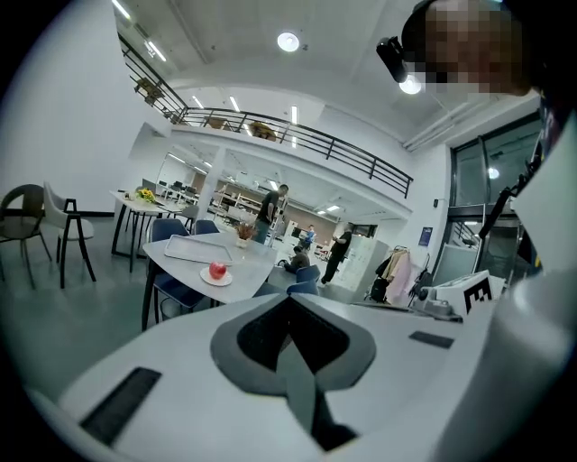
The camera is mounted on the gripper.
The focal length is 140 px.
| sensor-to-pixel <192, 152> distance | 4.39 m |
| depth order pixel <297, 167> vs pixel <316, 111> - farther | Pixel <316, 111> |
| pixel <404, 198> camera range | 3.09 m |
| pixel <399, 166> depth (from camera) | 3.12 m |
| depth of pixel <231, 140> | 3.00 m |
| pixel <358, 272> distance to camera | 3.82 m |
